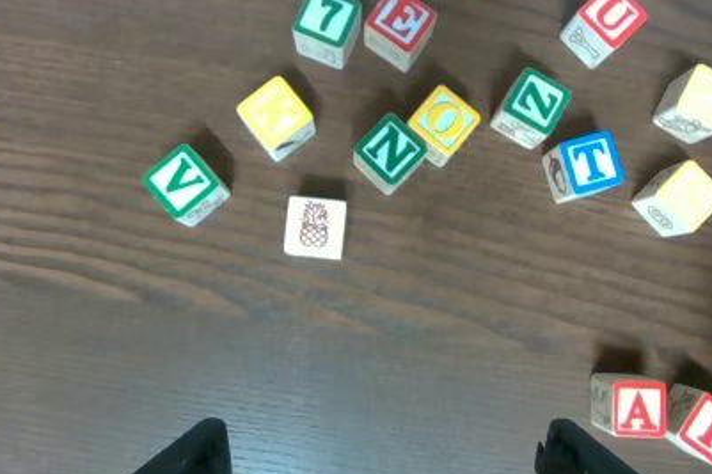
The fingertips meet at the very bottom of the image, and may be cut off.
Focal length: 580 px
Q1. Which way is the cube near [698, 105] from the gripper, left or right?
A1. Right.

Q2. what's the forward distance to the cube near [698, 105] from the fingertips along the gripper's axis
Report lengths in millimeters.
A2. 253 millimetres.

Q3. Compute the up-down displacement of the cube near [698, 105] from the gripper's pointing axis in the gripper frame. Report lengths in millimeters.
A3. 3 millimetres up.

